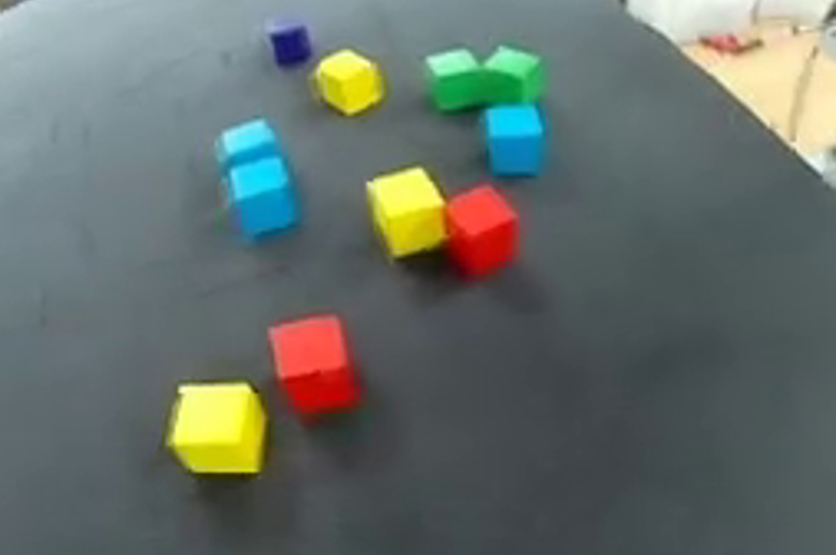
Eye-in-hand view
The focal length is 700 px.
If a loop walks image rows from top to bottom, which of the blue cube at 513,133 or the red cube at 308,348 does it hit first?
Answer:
the blue cube
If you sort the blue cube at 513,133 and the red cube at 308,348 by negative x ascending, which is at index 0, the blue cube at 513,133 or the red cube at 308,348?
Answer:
the blue cube
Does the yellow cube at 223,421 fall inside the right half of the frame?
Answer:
no
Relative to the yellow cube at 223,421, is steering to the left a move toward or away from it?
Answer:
toward
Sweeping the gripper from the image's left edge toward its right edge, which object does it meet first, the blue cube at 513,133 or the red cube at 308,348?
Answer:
the red cube
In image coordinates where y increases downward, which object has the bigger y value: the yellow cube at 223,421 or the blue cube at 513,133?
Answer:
the yellow cube
